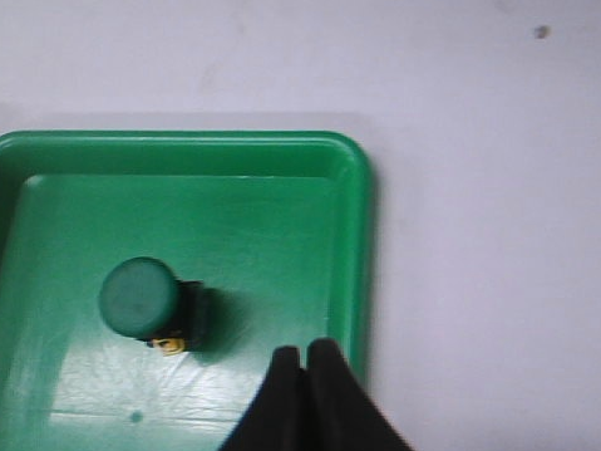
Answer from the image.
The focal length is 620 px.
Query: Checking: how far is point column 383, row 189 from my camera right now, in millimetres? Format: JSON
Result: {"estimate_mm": 381}
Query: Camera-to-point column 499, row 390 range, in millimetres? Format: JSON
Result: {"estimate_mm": 334}
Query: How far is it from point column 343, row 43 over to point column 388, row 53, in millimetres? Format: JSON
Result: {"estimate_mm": 32}
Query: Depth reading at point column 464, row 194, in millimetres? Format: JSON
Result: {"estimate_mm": 373}
